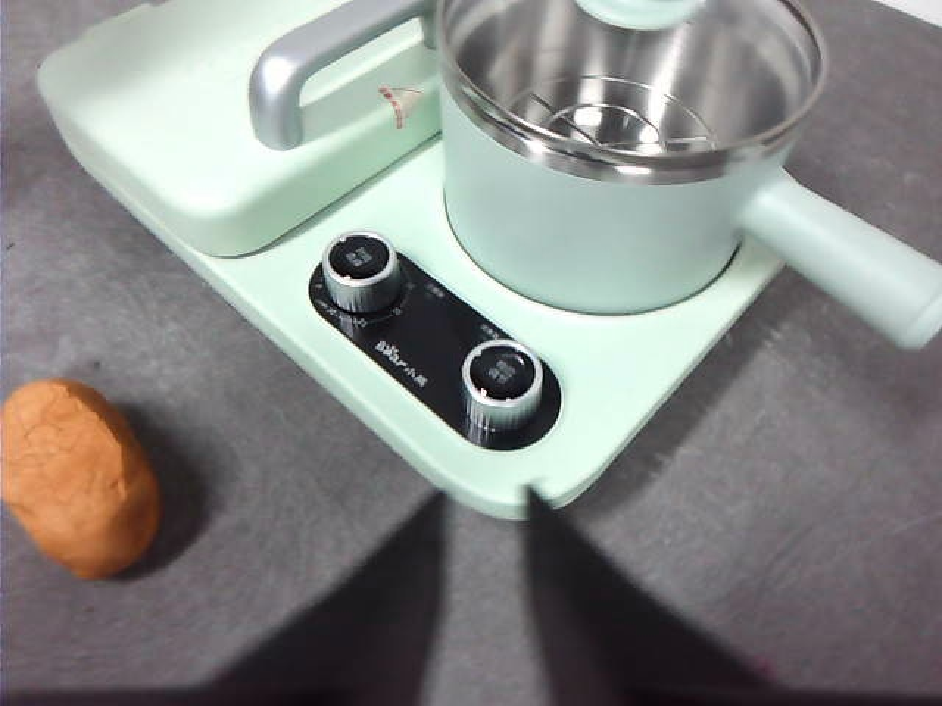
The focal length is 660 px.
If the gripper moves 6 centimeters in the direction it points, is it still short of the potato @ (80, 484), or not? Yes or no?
Yes.
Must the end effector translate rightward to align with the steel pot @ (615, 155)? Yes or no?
Yes.
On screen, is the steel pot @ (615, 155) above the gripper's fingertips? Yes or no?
Yes.
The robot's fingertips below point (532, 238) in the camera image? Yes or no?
Yes.
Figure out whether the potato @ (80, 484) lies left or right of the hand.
Left, judging by the image.
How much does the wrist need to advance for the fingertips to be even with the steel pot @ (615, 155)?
Approximately 5.5 inches.
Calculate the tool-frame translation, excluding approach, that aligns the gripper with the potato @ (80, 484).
Go 6.3 inches left and 2.9 inches down.
